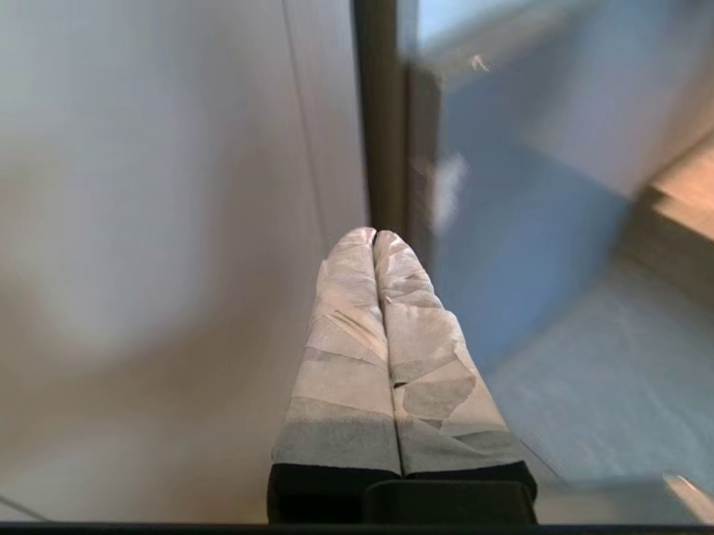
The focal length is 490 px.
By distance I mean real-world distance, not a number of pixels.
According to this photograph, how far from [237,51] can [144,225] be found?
17.1 cm

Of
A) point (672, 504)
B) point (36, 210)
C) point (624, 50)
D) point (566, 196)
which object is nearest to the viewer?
point (36, 210)

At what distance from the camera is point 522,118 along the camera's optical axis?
1.841 feet

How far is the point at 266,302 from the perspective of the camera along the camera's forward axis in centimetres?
60.3

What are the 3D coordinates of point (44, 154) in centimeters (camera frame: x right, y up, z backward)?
(-22.7, 8.2, -34.1)

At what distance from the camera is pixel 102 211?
0.397 meters

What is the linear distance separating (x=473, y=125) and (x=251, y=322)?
1.131ft

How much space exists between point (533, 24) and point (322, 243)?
13.01 inches

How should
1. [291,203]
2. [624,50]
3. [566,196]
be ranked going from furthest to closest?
1. [566,196]
2. [624,50]
3. [291,203]

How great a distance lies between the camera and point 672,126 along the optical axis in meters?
0.903

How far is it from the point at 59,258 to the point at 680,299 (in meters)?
1.331

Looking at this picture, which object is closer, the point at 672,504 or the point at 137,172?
the point at 137,172

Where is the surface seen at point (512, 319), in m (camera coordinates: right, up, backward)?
(0.295, -0.099, -0.970)

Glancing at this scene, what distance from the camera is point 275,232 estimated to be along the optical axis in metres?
0.543

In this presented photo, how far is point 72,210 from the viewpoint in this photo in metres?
0.379

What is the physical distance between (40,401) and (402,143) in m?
0.471

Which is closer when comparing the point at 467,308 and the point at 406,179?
the point at 406,179

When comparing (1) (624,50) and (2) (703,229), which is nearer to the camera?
(1) (624,50)

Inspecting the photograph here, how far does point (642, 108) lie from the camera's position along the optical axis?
76.4 centimetres

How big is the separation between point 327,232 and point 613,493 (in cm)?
78.6

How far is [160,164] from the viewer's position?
1.330 ft

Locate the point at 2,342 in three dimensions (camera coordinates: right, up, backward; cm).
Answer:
(-31.1, -6.5, -40.7)

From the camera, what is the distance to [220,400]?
2.181 ft
